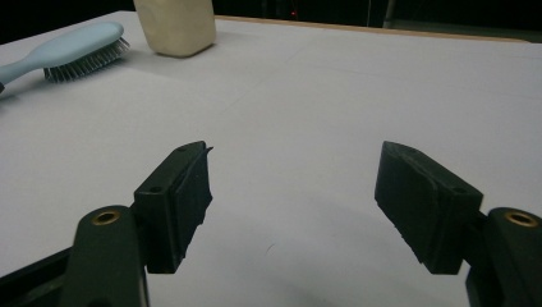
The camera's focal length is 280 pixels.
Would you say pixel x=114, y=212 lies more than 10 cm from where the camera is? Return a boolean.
False
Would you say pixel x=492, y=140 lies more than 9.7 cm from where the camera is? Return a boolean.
True
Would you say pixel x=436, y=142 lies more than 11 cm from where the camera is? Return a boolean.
True
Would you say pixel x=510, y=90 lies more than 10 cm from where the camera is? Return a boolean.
True
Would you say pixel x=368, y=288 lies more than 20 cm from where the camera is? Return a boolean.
False
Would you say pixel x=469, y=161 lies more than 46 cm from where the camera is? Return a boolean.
False
